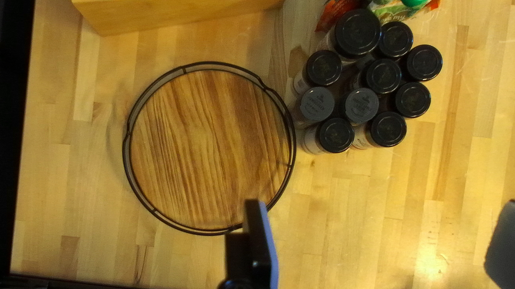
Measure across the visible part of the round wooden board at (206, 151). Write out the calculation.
Actual size ≈ 23.9 cm
Edge pixels: (136, 194), (279, 107)
Size in pixels = √((279 - 136)² + (194 - 107)²) = 167 px
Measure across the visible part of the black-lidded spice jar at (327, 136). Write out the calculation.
Actual size ≈ 3.9 cm
Edge pixels: (326, 120), (328, 152)
Size in pixels = √((328 - 326)² + (152 - 120)²) = 32 px
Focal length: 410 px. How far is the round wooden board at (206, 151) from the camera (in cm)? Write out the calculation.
Depth = focal length · actual size / size in pixels = 410 · 23.9 / 167 = 58.7 cm
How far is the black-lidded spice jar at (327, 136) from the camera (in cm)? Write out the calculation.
Depth = focal length · actual size / size in pixels = 410 · 3.9 / 32 = 50.0 cm
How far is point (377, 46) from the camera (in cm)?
49.6
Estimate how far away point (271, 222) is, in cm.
61.5
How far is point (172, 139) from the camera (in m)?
0.587
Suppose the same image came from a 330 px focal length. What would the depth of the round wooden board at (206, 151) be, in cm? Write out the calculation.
Depth = focal length · actual size / size in pixels = 330 · 23.9 / 167 = 47.2 cm
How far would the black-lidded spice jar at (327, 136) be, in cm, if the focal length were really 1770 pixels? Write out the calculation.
Depth = focal length · actual size / size in pixels = 1770 · 3.9 / 32 = 215.7 cm
